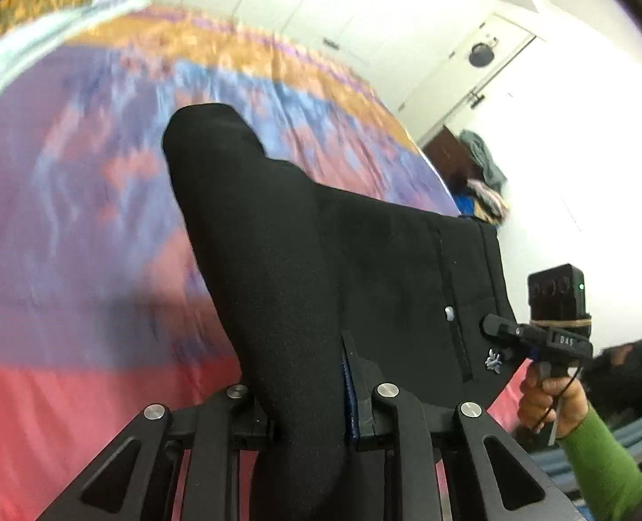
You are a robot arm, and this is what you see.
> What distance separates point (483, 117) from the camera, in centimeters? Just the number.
193.7
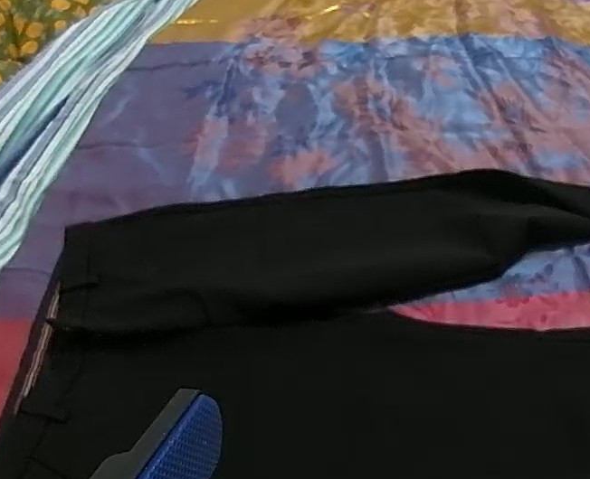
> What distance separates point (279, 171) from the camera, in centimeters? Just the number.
68.4
